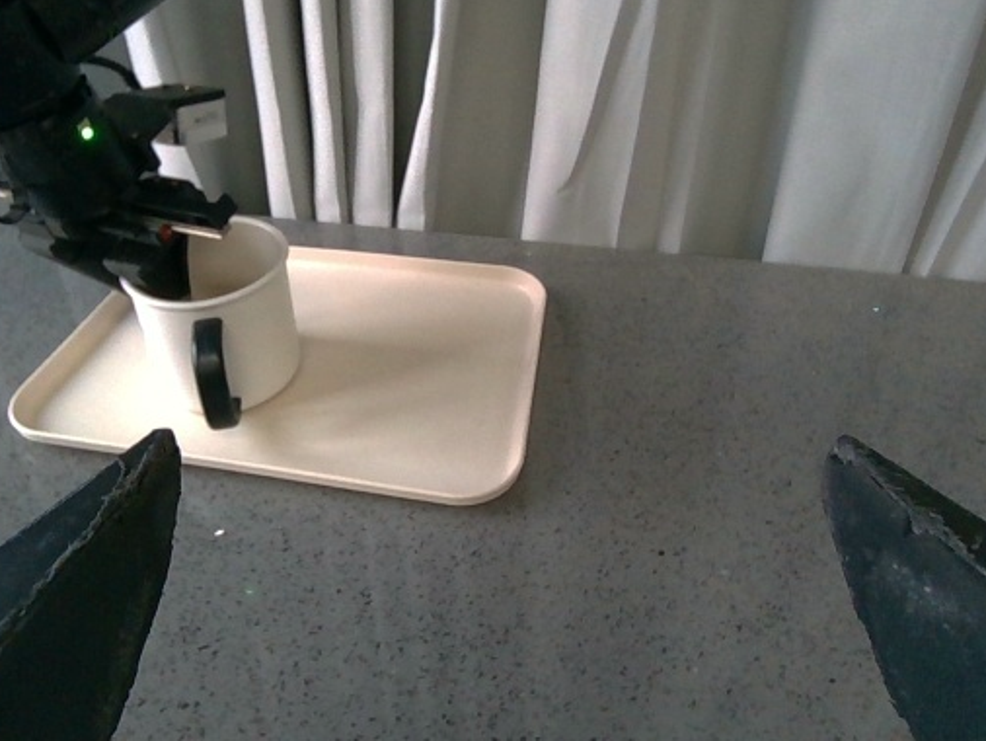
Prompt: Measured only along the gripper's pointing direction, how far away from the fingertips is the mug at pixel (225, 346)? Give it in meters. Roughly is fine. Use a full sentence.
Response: The mug at pixel (225, 346) lies ahead of the gripper tips, along the gripper axis, by 0.27 m.

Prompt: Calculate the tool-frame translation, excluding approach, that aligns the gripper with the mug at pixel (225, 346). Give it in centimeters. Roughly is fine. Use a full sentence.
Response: To line the gripper up with the mug at pixel (225, 346) in its own frame, it should move 13 cm left and 17 cm down.

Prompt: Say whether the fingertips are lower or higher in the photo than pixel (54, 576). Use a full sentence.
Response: The fingertips are higher in the photo.

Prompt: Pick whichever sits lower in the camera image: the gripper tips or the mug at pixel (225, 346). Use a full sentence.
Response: The gripper tips are lower in the camera image.

